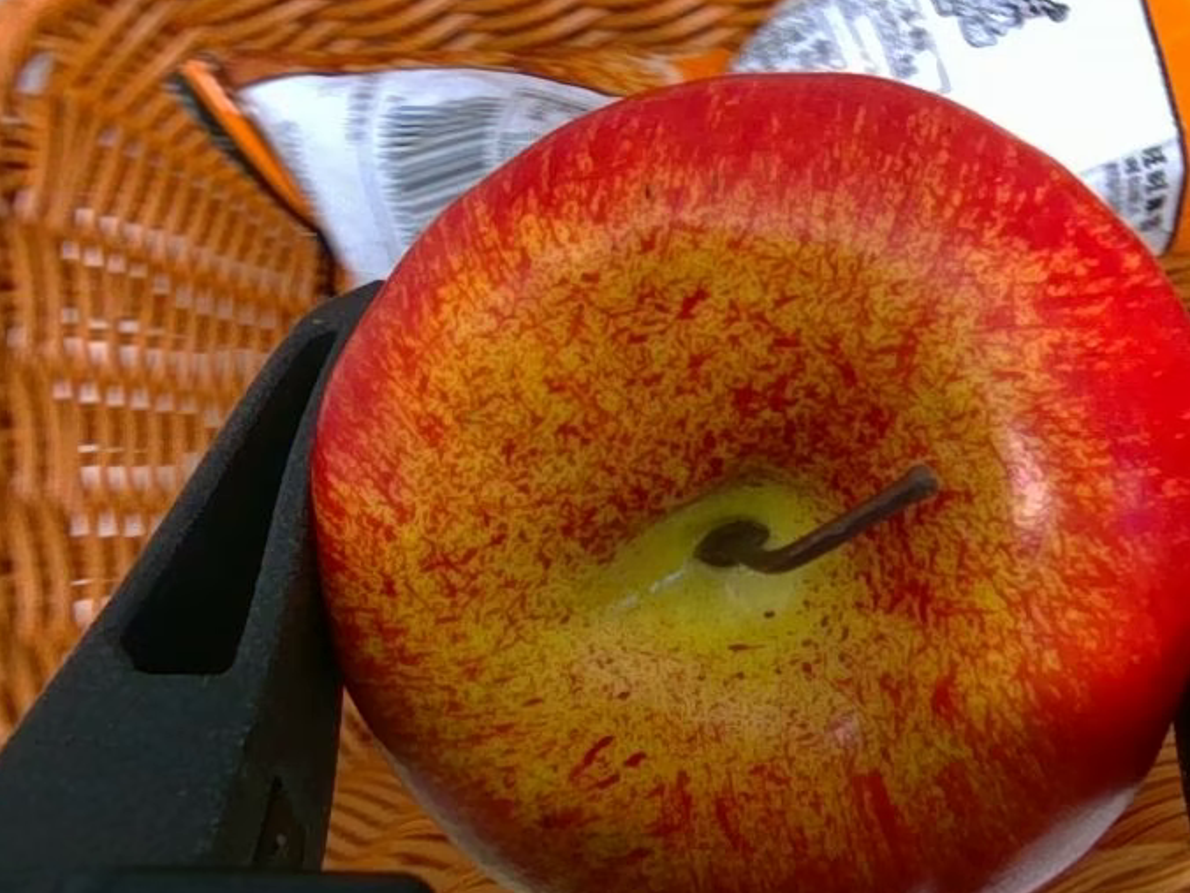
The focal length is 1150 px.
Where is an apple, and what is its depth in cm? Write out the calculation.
Position in the image: (771, 427)
Opposite edges: (402, 771), (1158, 267)
Apparent span = √((1158 - 402)² + (771 - 267)²) = 909 px
Real span ≈ 6.7 cm
Depth = focal length · real span / apparent span = 1150 · 6.7 / 909 = 8.5 cm
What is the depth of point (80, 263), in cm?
22.3
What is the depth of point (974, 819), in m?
0.077
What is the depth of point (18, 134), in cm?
22.0
